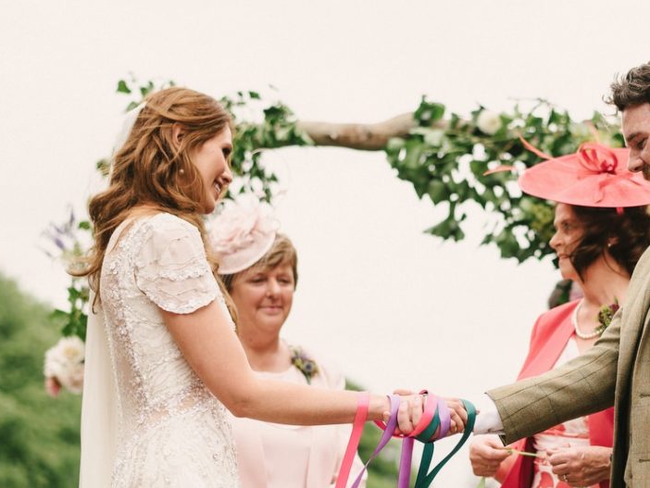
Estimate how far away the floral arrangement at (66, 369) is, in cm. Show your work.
Edges: (71, 335), (71, 393)
Actual span ≈ 25.7 cm
Span in the image = 393 - 335 = 58 px
Focal length ≈ 1260 px
Distance from the camera = focal length * actual span / span in the image = 1260 * 25.7 / 58 = 558.3 cm
